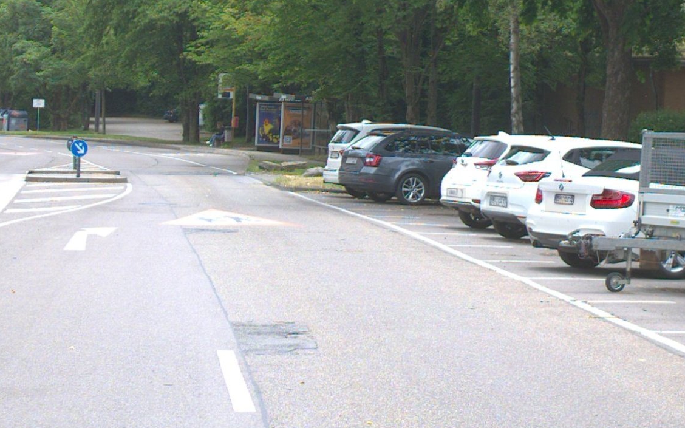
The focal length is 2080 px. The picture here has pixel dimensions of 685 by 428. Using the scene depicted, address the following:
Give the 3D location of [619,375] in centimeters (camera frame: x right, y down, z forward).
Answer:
(176, 102, 1336)

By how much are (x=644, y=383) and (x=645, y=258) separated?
23.4 ft

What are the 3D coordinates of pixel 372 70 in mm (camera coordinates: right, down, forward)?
(995, -4713, 68699)

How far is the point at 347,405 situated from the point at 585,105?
68915 millimetres

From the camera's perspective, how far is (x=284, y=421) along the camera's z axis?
35.2ft

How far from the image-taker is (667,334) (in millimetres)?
16110

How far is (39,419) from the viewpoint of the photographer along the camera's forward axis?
10855 mm

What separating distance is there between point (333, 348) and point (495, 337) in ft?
5.55

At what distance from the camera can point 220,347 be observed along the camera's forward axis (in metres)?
14.3

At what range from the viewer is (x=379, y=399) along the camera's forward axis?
11.7 metres

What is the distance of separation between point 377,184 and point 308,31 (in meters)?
28.4

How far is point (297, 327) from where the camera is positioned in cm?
1576

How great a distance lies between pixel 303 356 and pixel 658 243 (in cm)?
692

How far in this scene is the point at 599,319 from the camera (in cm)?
1725

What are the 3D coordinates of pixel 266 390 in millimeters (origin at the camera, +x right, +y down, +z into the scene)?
(-443, 1017, 12095)

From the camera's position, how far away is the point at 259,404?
1138cm

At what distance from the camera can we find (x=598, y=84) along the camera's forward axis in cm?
6820

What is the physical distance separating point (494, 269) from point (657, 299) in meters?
3.52
